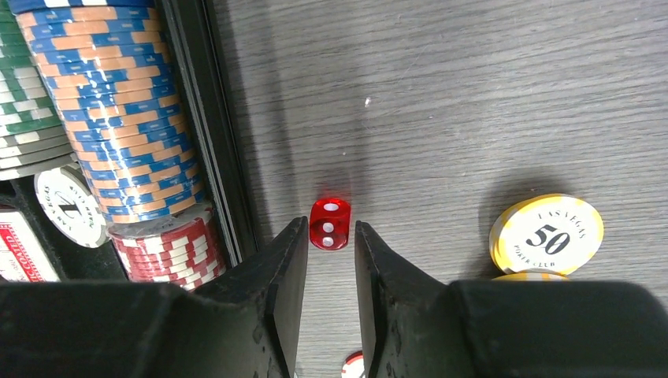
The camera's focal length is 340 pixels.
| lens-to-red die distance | 14.3 cm. |
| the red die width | 1.6 cm. |
